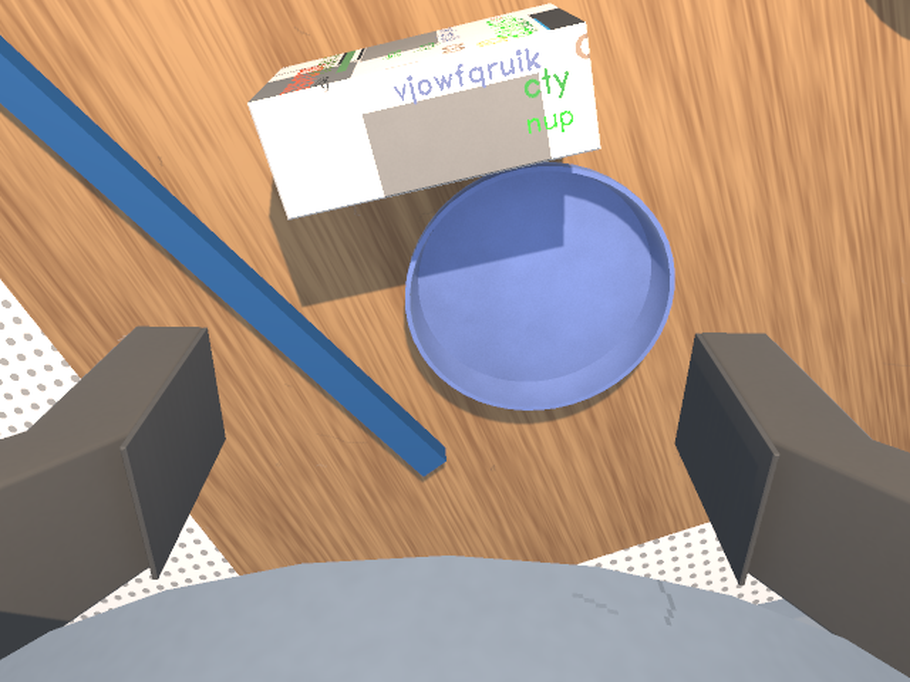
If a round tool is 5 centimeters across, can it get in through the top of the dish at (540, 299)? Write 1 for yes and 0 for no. 1
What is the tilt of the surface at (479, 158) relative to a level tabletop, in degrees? 0 deg.
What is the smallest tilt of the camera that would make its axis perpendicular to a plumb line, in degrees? 60 deg.
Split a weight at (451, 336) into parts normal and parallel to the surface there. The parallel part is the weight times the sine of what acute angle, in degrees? 0 deg.
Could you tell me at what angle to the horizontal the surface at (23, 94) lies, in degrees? 0 deg.
